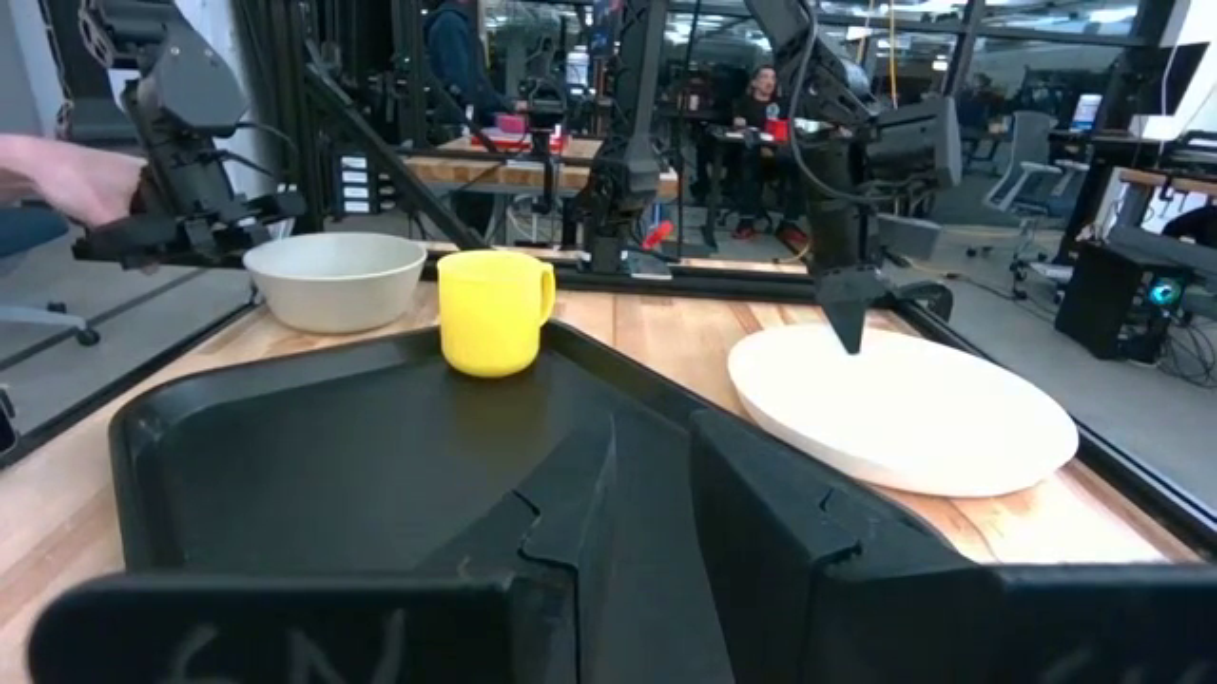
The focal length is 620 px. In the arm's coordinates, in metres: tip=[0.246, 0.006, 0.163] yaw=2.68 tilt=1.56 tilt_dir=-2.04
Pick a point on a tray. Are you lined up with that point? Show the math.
Tray: pixel (343, 456)
Spot straight below the gripper: below the image
Offset right in the image ≈ -0.178 m
Offset up in the image ≈ 0.255 m
Image right, in the arm's axes = (cos(yaw), sin(yaw)) = (cos(2.68), sin(2.68)) = (-0.895, 0.445)
Image up, in the arm's axes = (-sin(yaw), cos(yaw)) = (-0.445, -0.895)
Move = offset right × image right + offset up × image up = -0.178 × (-0.895, 0.445) + 0.255 × (-0.445, -0.895) = (0.046, -0.307) m
New position = tip + move = (0.246, 0.006) + (0.046, -0.307) = (0.292, -0.301) m
Length of the move = √(0.046² + (-0.307)²) = 0.310 m
Lined up (within 0.02 m)? 0.310 ≥ 0.02, so no
